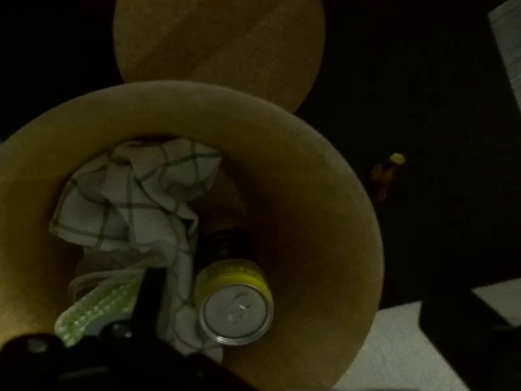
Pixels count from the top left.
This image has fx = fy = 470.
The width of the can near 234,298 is 5.5 centimetres.
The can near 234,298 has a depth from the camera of 33.9 centimetres.
